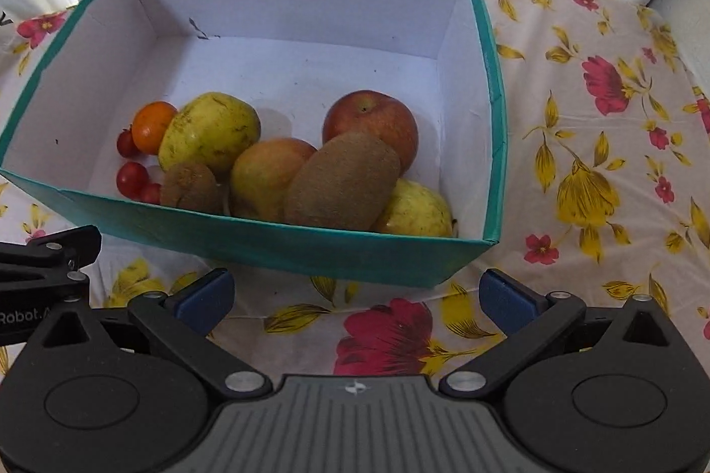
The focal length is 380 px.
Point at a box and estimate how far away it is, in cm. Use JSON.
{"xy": [287, 26], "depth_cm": 30.6}
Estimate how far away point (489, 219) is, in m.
0.15
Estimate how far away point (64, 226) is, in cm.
23.8
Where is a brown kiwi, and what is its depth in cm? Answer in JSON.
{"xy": [343, 187], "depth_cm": 16.8}
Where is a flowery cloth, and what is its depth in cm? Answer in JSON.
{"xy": [628, 194], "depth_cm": 27.6}
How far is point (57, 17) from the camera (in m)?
0.34
